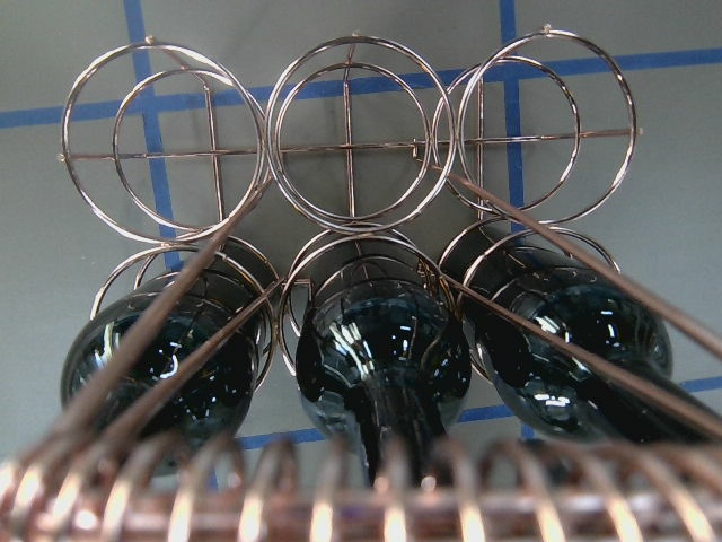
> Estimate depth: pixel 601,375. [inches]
7.2 inches
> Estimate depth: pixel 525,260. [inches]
9.7 inches
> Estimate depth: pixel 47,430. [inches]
14.3 inches
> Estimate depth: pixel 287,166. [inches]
13.5 inches
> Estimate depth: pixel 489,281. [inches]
10.1 inches
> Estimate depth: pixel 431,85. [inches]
13.4 inches
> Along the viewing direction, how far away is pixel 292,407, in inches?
14.7 inches
